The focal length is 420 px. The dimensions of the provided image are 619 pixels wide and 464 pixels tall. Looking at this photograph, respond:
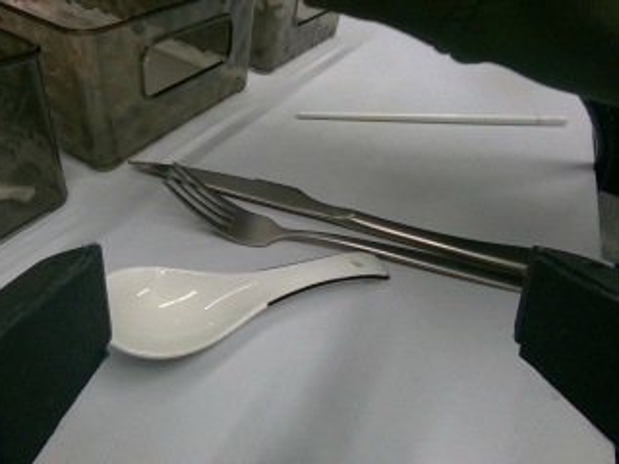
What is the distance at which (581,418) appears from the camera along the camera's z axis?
0.176 m

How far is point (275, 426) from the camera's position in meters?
0.146

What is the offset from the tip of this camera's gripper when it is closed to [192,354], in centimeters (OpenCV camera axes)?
(-4.6, 4.1, 4.6)

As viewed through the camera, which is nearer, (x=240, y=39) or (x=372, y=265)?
(x=372, y=265)

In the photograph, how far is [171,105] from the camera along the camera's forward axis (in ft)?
0.810

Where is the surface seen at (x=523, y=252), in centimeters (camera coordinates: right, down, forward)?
(11.6, 1.1, 23.9)

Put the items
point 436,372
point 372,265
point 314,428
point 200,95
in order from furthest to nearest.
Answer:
point 200,95, point 372,265, point 436,372, point 314,428

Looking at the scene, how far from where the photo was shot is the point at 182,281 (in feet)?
0.561

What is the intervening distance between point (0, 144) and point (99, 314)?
0.123 m

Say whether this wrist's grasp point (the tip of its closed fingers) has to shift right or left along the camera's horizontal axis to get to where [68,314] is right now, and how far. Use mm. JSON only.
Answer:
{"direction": "left", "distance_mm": 43}

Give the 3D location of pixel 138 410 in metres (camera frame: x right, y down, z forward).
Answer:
(-0.059, 0.062, 0.139)

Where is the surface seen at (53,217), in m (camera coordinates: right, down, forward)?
(-0.125, -0.007, 0.193)

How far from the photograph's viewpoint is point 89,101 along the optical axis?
7.72 inches

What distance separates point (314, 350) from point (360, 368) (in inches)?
0.77

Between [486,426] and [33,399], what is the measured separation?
157 mm

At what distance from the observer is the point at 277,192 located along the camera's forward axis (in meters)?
0.235

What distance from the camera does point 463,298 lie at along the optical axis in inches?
8.23

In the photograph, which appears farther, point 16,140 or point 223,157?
point 223,157

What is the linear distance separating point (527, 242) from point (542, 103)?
226mm

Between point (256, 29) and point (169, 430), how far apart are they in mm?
295

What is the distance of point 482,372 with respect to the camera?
0.181 metres

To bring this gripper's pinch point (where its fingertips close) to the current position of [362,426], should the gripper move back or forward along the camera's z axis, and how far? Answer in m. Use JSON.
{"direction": "forward", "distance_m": 0.041}

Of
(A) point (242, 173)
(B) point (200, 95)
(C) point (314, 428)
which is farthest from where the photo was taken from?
(B) point (200, 95)

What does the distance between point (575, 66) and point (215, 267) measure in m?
0.191

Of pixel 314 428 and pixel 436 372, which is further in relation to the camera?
pixel 436 372

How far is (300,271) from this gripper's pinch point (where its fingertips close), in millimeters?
75

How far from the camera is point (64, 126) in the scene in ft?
0.694
